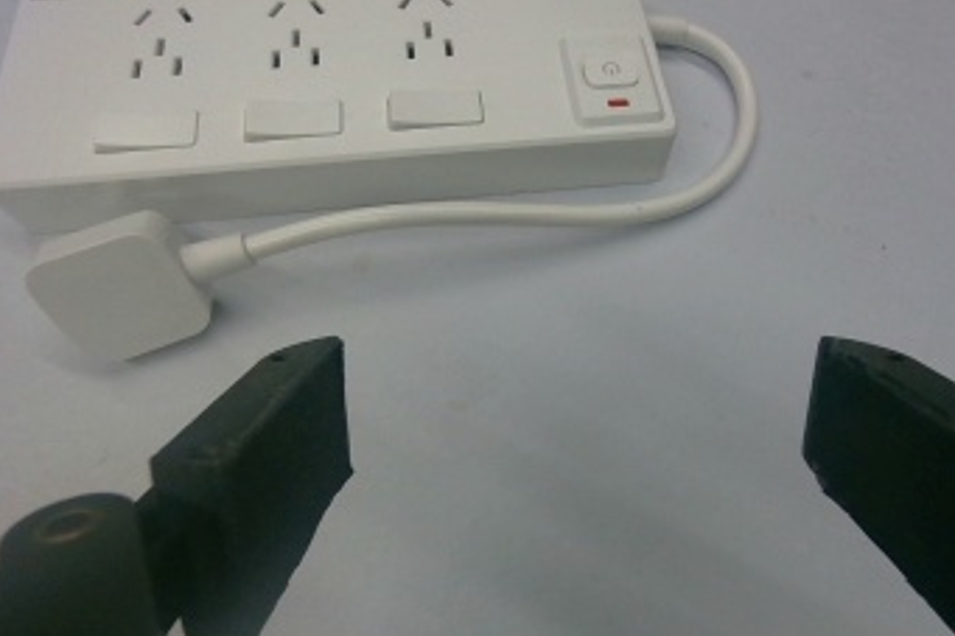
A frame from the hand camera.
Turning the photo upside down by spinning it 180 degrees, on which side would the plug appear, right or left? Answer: right
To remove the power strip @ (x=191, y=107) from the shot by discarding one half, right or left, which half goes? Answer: left
